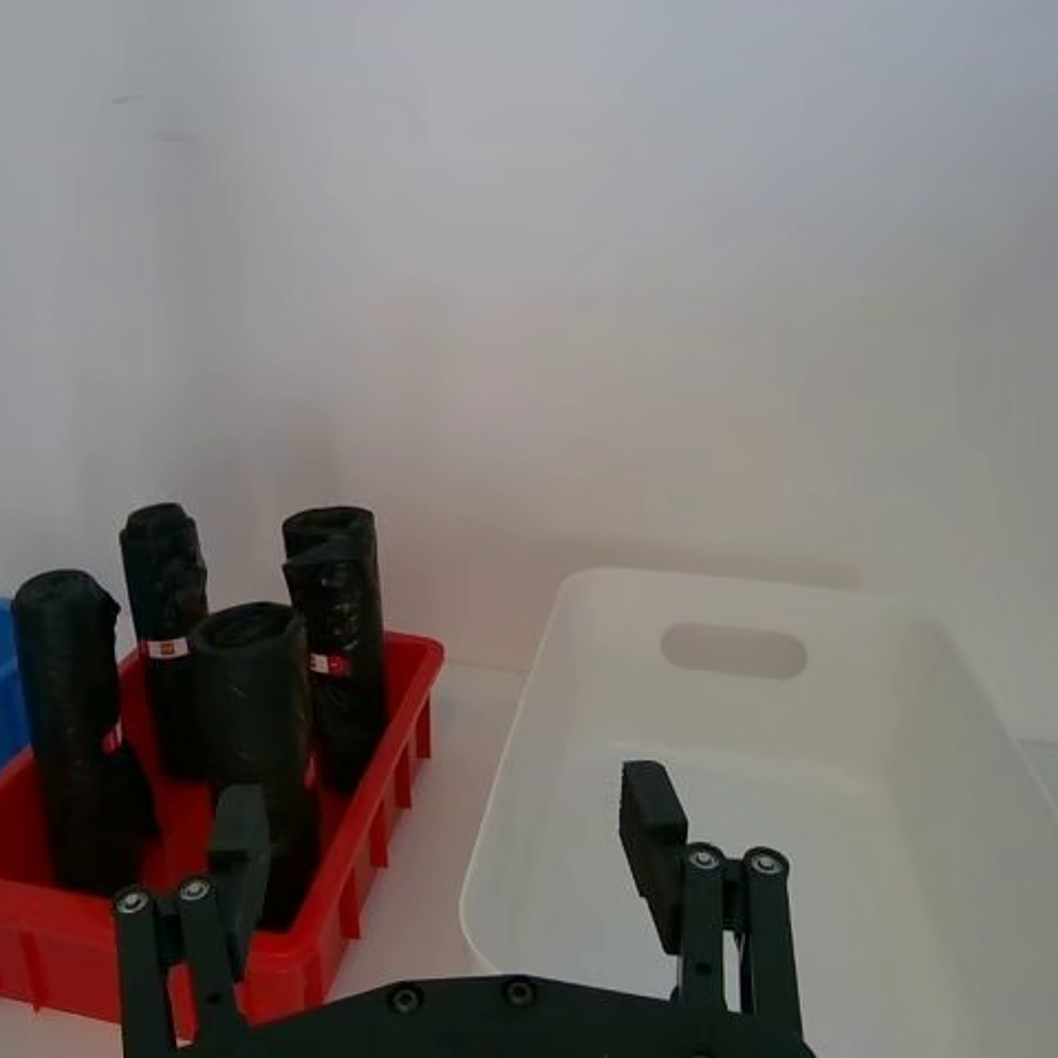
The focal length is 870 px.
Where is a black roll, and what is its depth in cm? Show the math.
Position in the image: (98, 794)
Edge pixels: (31, 741), (120, 726)
Apparent size = sqrt((120 - 31)^2 + (741 - 726)^2) = 90 px
Real size ≈ 3.8 cm
Depth = focal length * real size / apparent size = 870 * 3.8 / 90 = 36.7 cm
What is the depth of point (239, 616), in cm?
35.1
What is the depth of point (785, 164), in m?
0.452
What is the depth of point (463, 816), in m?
0.472
